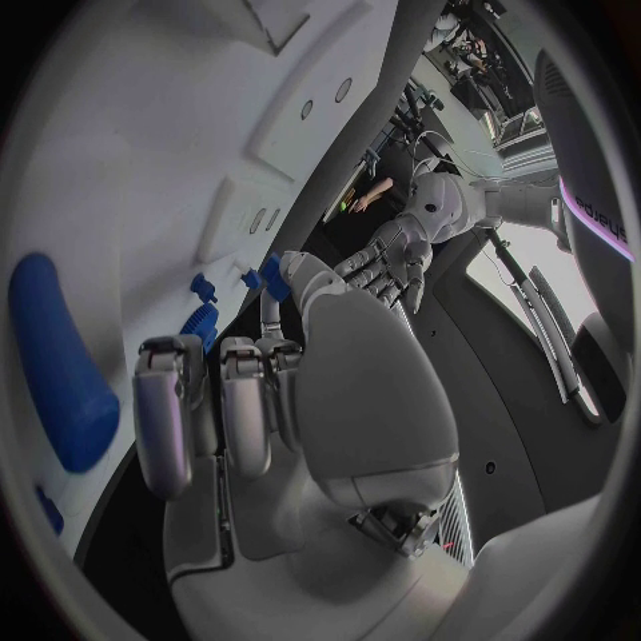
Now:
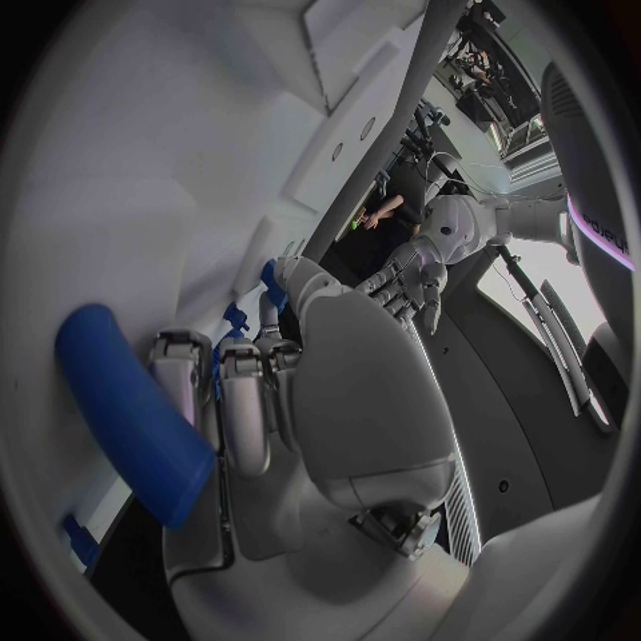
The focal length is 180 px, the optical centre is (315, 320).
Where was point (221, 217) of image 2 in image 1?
[170, 172]
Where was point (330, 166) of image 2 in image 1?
[300, 125]
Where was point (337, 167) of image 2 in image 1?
[308, 128]
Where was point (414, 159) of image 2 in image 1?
[405, 140]
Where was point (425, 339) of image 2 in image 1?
[412, 322]
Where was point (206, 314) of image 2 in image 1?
[167, 282]
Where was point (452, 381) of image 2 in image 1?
[439, 363]
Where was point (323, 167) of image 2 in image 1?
[291, 125]
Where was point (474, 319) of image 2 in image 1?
[462, 303]
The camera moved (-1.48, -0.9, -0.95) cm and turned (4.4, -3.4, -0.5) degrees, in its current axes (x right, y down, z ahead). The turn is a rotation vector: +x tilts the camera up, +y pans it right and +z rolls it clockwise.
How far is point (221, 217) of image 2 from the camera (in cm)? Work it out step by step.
Same point in image 1: (170, 172)
Lens distortion: too large to triangulate
Depth by eye ≈ 6.6 cm
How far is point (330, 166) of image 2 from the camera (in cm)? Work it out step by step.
Same point in image 1: (300, 125)
Lens distortion: too large to triangulate
Depth by eye ≈ 11.7 cm
